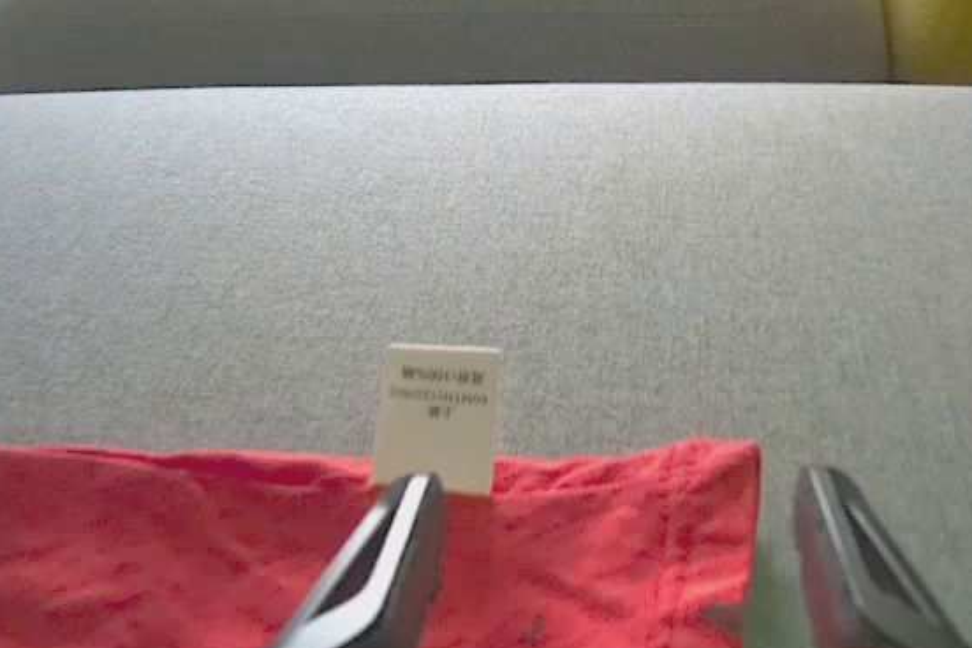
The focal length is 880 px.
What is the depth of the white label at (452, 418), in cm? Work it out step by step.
True size ≈ 2.6 cm
Edges: (379, 412), (496, 423)
Size in pixels = sqrt((496 - 379)^2 + (423 - 412)^2) = 118 px
Distance from the camera = focal length * true size / size in pixels = 880 * 2.6 / 118 = 19.4 cm
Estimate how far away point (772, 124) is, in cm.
30.6
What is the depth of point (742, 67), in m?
0.48
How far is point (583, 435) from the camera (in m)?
0.21
